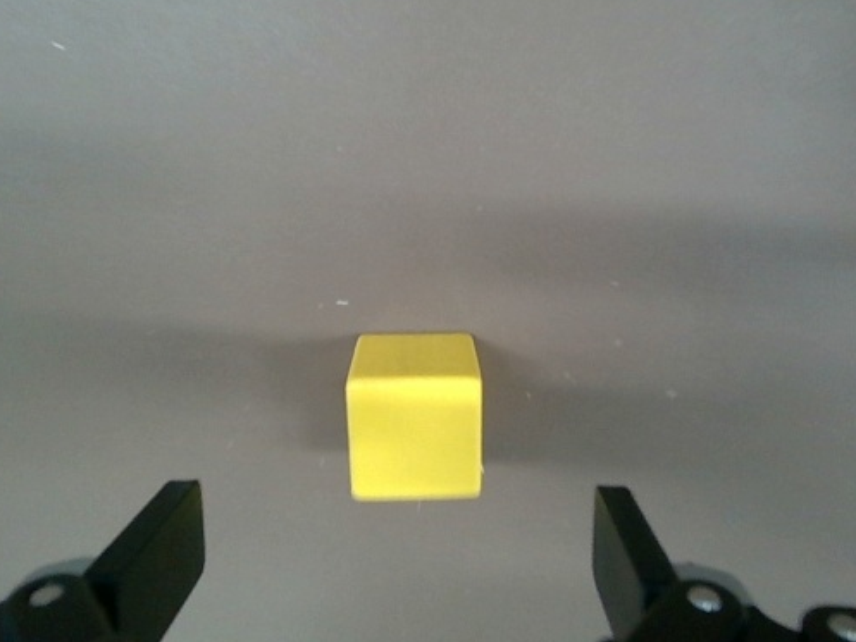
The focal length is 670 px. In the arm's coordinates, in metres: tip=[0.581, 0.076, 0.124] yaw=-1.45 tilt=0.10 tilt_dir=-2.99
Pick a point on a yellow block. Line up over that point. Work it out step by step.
Yellow block: at (415, 384)
Spot straight below the gripper: (416, 368)
Offset right in the picture ~ 0.000 m
Offset up in the picture ~ -0.003 m
Picture right, in the arm's axes = (cos(yaw), sin(yaw)) = (cos(-1.45), sin(-1.45)) = (0.121, -0.993)
Picture up, in the arm's axes = (-sin(yaw), cos(yaw)) = (0.993, 0.121)
Move = offset right * picture right + offset up * picture up = 0.000 * (0.121, -0.993) + (-0.003) * (0.993, 0.121) = (-0.003, 0.000) m
New position = tip + move = (0.581, 0.076) + (-0.003, 0.000) = (0.578, 0.076) m
Distance to move = sqrt((-0.003)**2 + 0.000**2) = 0.003 m
Lined up before the move (within 0.02 m)? 0.003 < 0.02, so yes
